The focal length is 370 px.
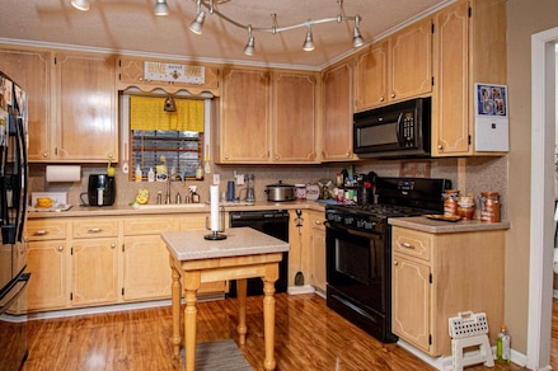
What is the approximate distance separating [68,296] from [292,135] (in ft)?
9.03

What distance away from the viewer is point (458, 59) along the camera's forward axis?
270 cm

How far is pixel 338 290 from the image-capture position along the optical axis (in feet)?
11.4

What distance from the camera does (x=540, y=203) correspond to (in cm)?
257

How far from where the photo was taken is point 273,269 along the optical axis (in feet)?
7.27

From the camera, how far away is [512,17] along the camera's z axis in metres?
2.71

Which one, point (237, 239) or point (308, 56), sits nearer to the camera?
point (237, 239)

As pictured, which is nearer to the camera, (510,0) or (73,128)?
(510,0)

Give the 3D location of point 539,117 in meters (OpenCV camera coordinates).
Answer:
(1.60, -0.43, 2.56)

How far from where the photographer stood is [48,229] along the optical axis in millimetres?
2973

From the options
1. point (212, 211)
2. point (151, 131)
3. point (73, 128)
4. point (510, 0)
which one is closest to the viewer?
point (212, 211)

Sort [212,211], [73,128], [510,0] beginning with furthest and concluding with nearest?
[73,128]
[510,0]
[212,211]

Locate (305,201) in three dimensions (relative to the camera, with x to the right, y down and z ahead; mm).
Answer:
(279, 177, 4364)

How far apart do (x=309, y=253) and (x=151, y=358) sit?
1.98 meters

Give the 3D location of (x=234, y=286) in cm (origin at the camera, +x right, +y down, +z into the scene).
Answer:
(-47, 102, 381)

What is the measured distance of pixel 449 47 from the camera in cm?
276

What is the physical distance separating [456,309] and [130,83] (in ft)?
10.8

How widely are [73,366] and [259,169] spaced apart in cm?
274

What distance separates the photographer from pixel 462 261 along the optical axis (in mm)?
2657

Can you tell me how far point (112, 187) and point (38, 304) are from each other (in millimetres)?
1219

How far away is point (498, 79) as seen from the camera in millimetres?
2723

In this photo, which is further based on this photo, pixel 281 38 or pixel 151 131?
pixel 151 131

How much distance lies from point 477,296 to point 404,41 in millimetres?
1962
